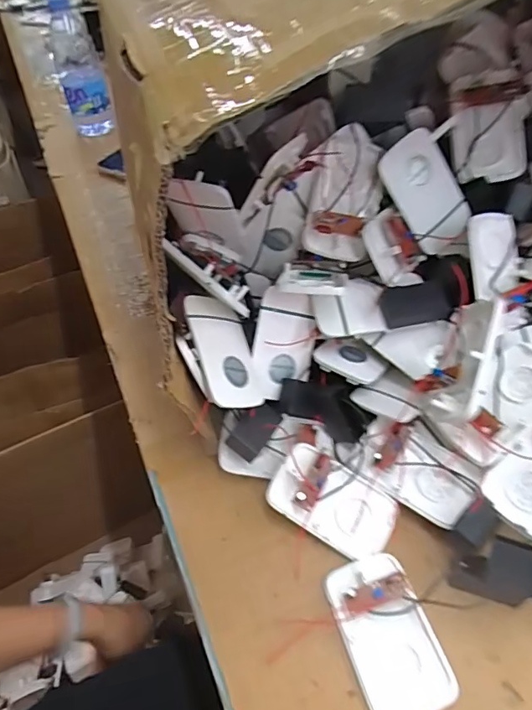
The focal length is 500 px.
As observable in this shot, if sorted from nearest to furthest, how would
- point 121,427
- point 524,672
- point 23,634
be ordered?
1. point 524,672
2. point 23,634
3. point 121,427

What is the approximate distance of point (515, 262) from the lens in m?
0.411

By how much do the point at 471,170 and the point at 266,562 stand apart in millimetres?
376

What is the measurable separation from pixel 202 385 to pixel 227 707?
21.5 centimetres

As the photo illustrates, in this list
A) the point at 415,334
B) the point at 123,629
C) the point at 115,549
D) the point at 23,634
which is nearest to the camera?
the point at 415,334

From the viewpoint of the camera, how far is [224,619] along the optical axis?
354 mm

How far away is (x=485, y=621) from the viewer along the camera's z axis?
0.348 metres

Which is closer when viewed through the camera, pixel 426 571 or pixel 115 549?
pixel 426 571

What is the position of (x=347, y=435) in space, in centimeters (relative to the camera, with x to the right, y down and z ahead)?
(7.1, 7.1, 43.6)

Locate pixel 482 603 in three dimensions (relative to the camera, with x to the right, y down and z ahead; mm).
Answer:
(155, 178, 356)

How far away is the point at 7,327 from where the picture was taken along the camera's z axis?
1.226 metres

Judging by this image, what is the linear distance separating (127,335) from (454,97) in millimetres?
394

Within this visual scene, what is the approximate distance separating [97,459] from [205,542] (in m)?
0.675

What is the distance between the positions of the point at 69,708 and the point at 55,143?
2.708 ft

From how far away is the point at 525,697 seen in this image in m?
0.317

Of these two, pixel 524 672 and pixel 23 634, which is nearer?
pixel 524 672

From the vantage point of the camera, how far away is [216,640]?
345 millimetres

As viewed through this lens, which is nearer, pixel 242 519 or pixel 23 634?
pixel 242 519

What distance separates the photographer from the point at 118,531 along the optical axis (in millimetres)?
1128

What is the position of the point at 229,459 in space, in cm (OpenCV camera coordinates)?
(-2.9, 8.5, 40.3)

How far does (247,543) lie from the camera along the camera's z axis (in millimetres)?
387

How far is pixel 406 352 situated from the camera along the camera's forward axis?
0.422 meters

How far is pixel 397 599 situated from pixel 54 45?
1.269 meters
